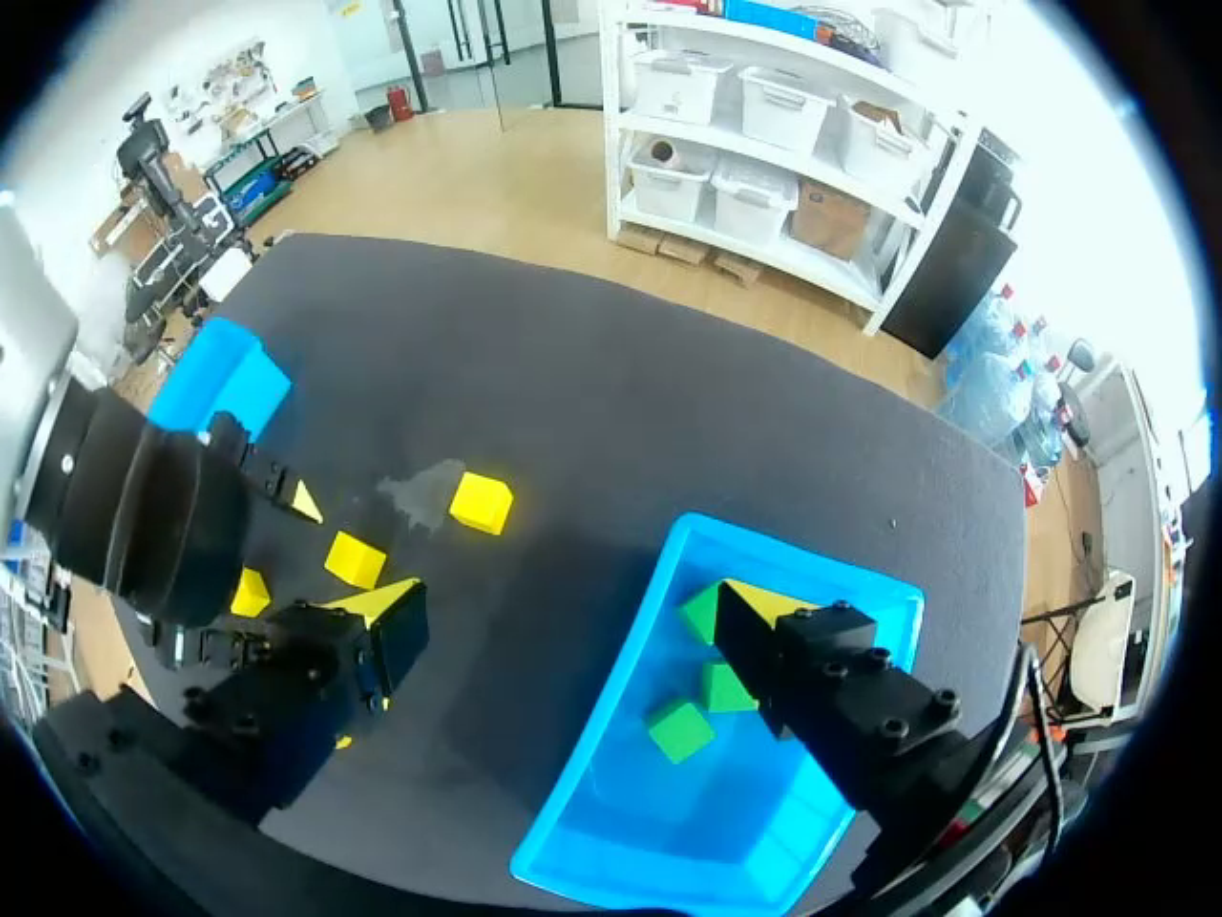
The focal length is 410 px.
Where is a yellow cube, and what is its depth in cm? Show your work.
Position in the image: (482, 505)
Edge pixels: (454, 493), (507, 511)
Size in the image = sqrt((507 - 454)**2 + (511 - 493)**2) = 56 px
Physical size ~ 3.7 cm
Distance from the camera = focal length * physical size / size in the image = 410 * 3.7 / 56 = 27.1 cm
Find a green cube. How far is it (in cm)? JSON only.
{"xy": [680, 730], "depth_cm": 17.8}
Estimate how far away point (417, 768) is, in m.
0.195
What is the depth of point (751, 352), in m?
0.328
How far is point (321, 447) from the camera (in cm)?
31.0
